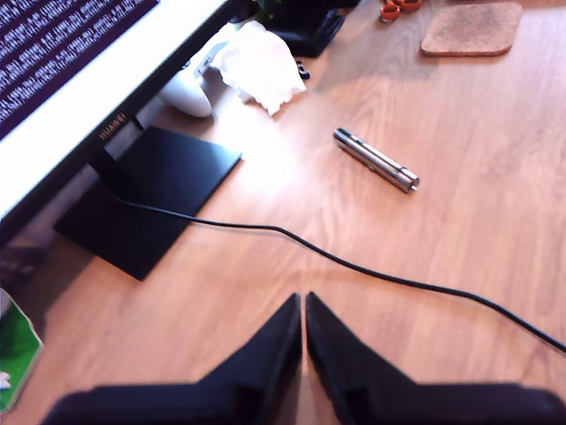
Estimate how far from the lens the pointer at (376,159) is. About 15.3 inches from the camera.
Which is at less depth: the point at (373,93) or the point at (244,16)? Should be the point at (373,93).
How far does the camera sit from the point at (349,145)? Roughly 16.3 inches.
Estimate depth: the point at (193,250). Somewhere near 16.3 inches.
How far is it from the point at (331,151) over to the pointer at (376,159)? It's about 2.5 inches.
